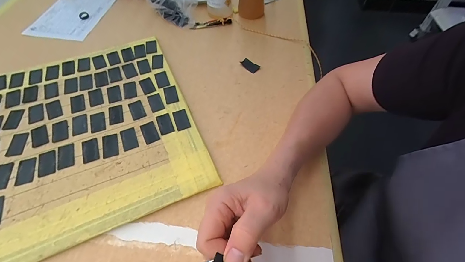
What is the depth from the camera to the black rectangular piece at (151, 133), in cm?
38.6
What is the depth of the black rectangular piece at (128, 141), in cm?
37.8
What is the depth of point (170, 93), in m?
0.431
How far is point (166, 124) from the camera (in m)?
0.392
